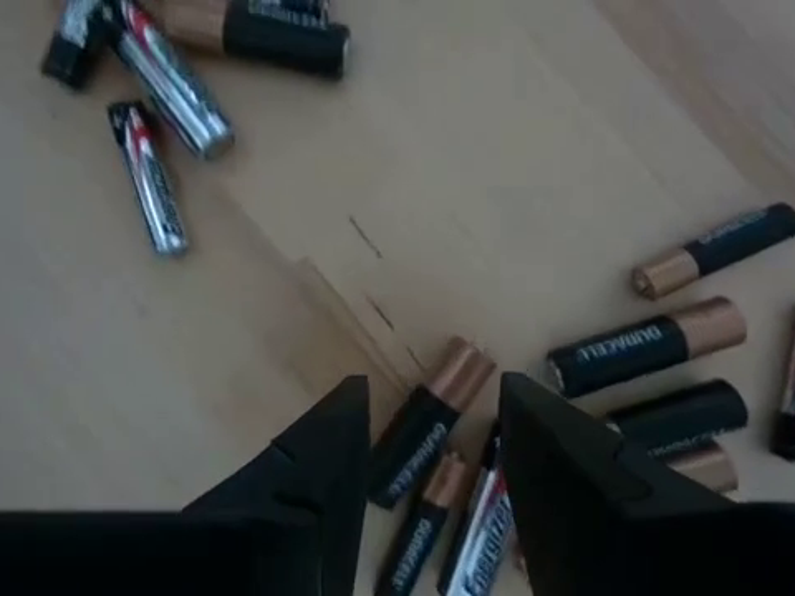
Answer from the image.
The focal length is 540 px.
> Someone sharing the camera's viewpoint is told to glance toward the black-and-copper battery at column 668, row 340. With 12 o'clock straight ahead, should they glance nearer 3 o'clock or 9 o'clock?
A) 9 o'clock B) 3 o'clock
B
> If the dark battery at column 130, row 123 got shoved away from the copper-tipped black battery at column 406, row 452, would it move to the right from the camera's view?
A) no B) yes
A
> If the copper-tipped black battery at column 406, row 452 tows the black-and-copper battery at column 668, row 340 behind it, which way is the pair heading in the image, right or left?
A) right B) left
B
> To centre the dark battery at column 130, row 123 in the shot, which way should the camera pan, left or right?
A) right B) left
B
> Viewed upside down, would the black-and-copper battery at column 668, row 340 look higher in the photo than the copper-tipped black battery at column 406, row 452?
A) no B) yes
A
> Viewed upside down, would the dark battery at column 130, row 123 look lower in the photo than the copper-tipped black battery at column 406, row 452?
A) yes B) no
A
